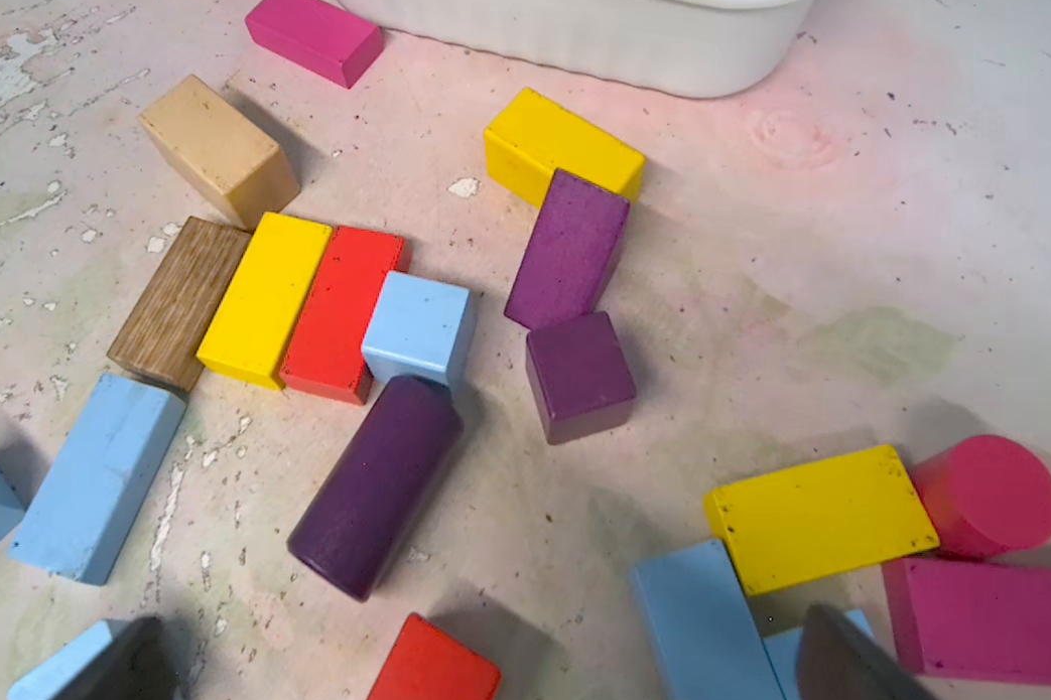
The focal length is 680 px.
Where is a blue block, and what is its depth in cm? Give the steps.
Pixel: (71, 537)
Edges: (55, 458), (143, 499)
Span in the image = √((143 - 55)² + (499 - 458)²) = 97 px
True span ≈ 3.2 cm
Depth = focal length × true span / span in the image = 680 × 3.2 / 97 = 22.4 cm
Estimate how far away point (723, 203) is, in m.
0.278
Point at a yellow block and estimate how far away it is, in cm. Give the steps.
Pixel: (816, 520)
Edges: (725, 544), (917, 494)
Span in the image = √((917 - 725)² + (544 - 494)²) = 198 px
True span ≈ 6.0 cm
Depth = focal length × true span / span in the image = 680 × 6.0 / 198 = 20.6 cm
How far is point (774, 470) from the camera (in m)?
0.228
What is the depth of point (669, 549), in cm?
21.8
